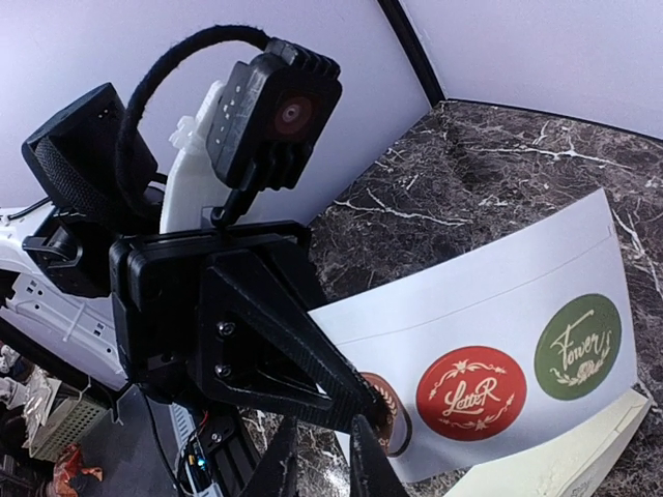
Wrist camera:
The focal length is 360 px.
Need the left-right offset of the green sticker located at (581,339) wrt the fingertips. (in cm) Leave out the unit. Use signs: + is left. -7.0
To point directly at the red sticker located at (472,390), which way does the arm need to shift in the wrist camera view, upward or downward? up
Lateral offset direction of the red sticker located at (472,390) relative to the TCP: left or right? right
